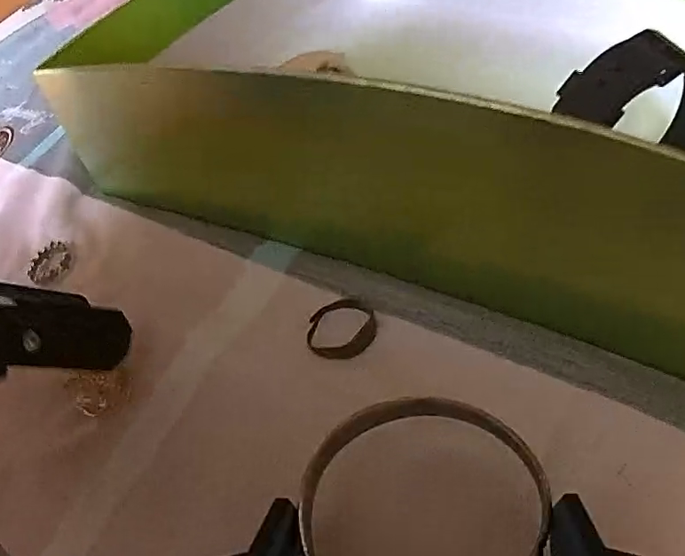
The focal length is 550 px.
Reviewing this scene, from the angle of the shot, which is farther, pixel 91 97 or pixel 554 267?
pixel 91 97

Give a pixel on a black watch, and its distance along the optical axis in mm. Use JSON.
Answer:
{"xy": [642, 86], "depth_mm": 126}

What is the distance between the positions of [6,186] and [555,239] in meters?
0.295

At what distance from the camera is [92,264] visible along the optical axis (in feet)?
0.688

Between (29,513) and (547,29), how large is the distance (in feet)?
1.057

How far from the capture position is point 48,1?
1.677 feet

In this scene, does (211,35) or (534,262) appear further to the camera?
(211,35)

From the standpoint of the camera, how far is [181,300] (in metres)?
0.186

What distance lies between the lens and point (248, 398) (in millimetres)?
156

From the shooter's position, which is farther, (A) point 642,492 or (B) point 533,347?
(B) point 533,347

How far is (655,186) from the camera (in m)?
0.096

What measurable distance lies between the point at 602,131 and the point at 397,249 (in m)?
0.076

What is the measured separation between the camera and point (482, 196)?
12.6cm

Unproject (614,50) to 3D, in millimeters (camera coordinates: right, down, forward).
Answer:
(73, -68, 133)

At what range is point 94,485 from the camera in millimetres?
147

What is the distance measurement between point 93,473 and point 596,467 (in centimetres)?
14.7

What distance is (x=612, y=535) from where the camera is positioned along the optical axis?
110mm

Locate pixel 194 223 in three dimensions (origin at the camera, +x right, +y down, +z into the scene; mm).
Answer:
(-58, -22, 209)

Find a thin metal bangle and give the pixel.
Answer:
(421, 404)

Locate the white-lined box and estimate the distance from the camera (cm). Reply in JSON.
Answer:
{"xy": [438, 209], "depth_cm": 13.7}
